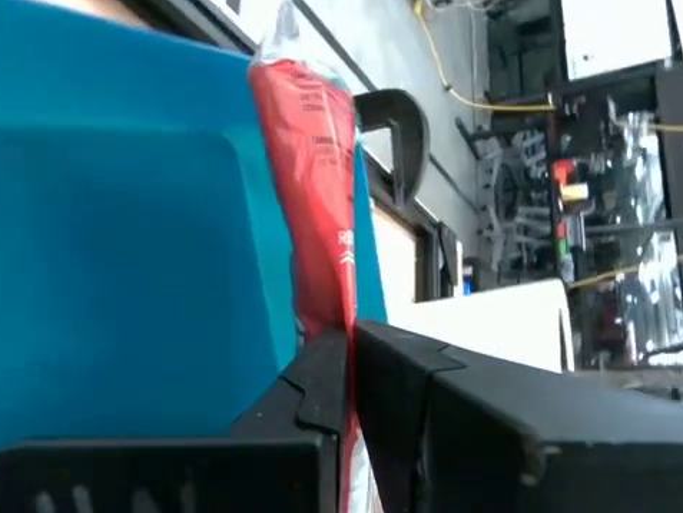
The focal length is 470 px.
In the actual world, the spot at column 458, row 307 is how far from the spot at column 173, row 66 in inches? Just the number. 10.0
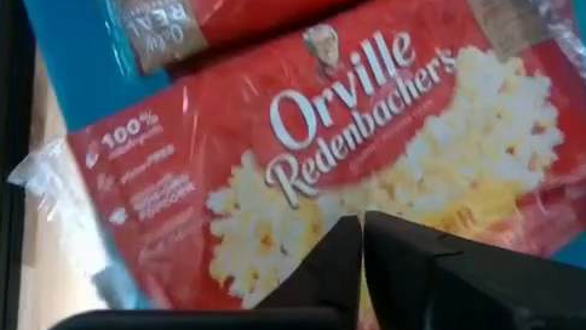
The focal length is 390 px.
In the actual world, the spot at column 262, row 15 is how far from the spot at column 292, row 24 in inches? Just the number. 0.4
